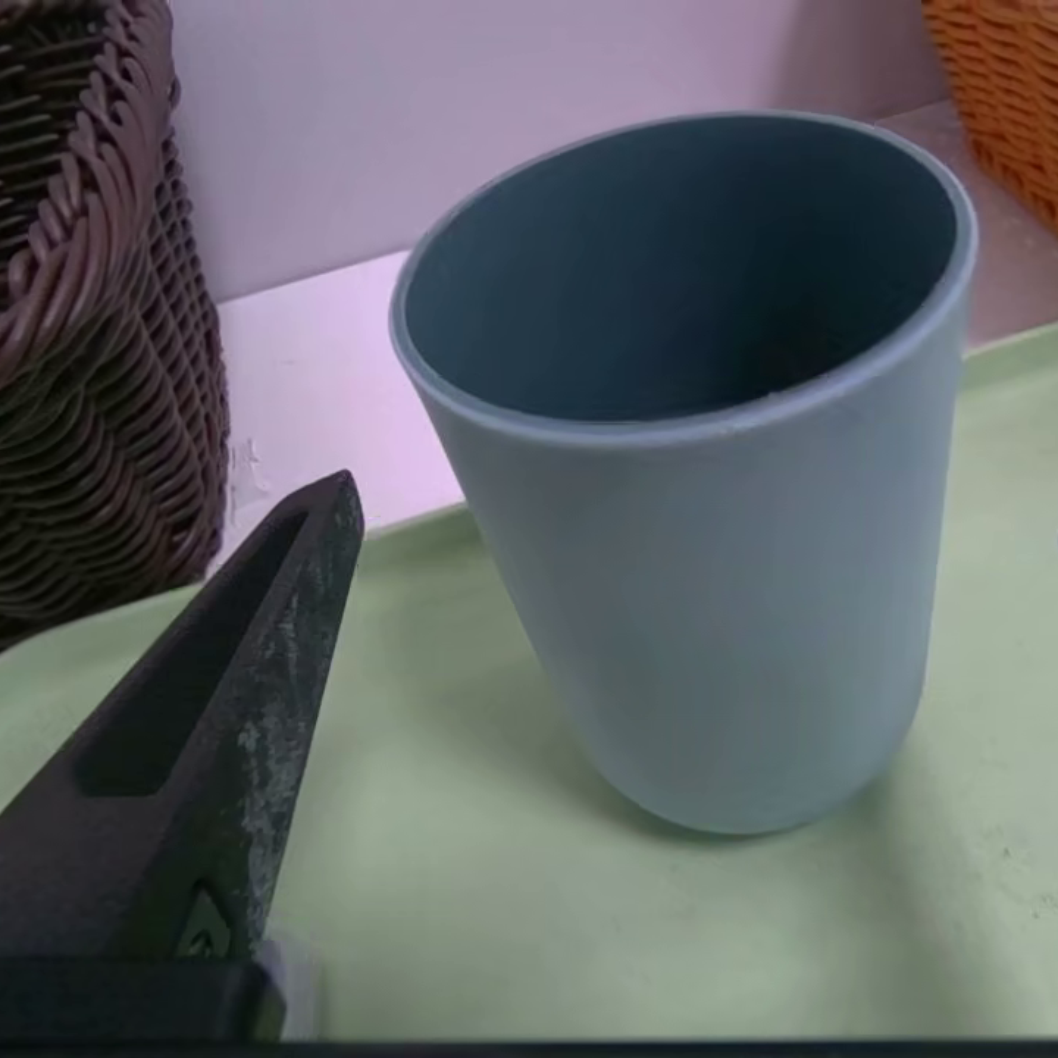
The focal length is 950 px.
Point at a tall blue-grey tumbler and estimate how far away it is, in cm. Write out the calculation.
Position in the image: (681, 299)
Edge pixels: (621, 790), (703, 116)
Apparent span = √((703 − 621)² + (790 − 116)²) = 679 px
True span ≈ 10.9 cm
Depth = focal length × true span ÷ apparent span = 950 × 10.9 ÷ 679 = 15.3 cm
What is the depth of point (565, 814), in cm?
18.2
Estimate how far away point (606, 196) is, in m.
0.143
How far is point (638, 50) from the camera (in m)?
0.330
